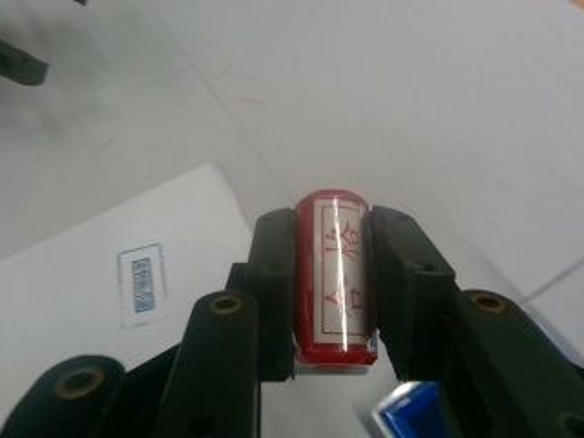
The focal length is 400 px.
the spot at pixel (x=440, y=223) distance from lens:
22.5 centimetres.
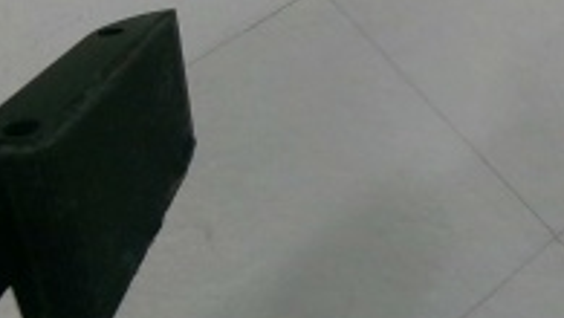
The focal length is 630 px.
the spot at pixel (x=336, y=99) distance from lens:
15.9 centimetres.
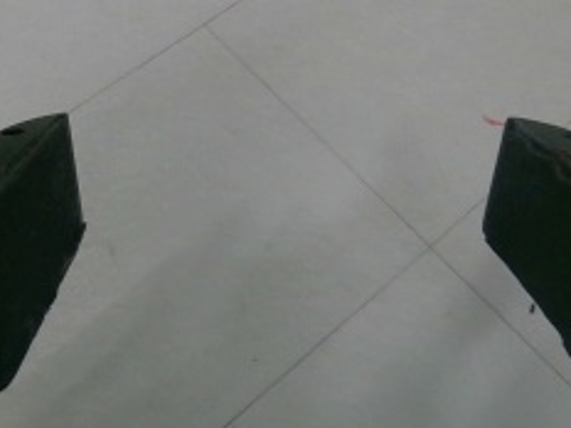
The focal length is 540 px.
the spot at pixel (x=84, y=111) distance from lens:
14.8 centimetres.
